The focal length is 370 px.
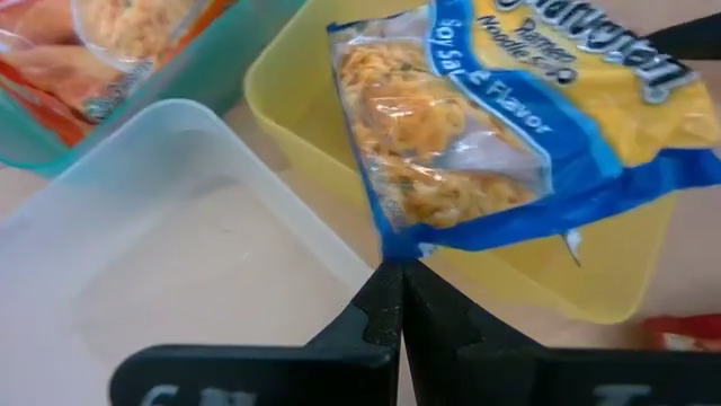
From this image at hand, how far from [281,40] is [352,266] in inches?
4.70

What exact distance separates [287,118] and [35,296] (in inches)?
6.16

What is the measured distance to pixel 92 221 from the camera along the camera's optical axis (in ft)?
0.626

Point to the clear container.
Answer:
(158, 236)

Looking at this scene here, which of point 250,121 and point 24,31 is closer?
point 24,31

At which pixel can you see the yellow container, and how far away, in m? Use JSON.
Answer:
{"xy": [304, 102], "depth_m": 0.216}

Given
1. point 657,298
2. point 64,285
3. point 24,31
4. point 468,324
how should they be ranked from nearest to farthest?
point 468,324 < point 24,31 < point 64,285 < point 657,298

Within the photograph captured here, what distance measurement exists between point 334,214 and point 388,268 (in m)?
0.117

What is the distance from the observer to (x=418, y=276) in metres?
0.089

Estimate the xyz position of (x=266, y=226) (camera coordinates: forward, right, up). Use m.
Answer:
(0.204, -0.054, -0.011)

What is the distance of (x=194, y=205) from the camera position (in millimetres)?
201

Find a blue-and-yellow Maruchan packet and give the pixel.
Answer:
[484, 124]

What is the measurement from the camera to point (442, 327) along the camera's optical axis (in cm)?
6.5

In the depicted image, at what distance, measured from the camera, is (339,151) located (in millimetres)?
218

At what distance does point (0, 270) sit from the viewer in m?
0.181

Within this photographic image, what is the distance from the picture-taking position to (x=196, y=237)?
0.198 metres

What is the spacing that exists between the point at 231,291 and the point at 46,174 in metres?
0.094

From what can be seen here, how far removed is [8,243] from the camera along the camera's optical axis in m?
0.185

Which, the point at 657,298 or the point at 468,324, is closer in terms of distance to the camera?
the point at 468,324

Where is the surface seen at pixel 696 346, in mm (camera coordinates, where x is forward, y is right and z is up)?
(191, 176, -74)
